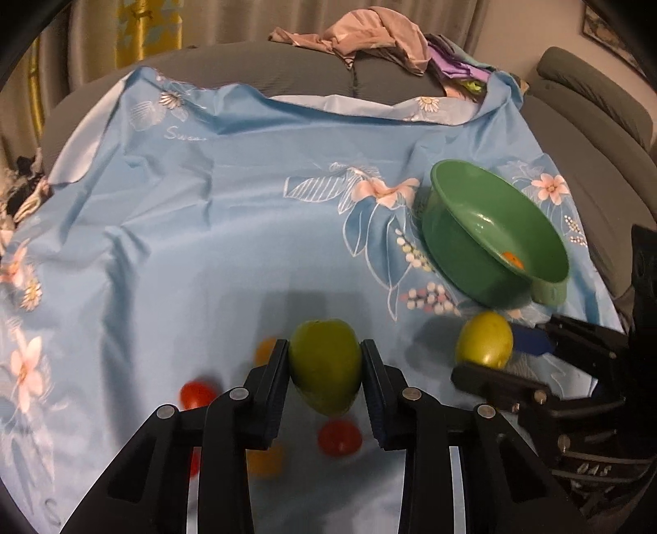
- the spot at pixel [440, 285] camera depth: 199 millimeters.
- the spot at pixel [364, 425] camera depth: 156 millimeters.
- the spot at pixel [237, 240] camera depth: 243 millimeters.
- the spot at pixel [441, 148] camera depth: 440 millimeters.
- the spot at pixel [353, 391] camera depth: 98 millimeters.
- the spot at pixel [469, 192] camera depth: 303 millimeters.
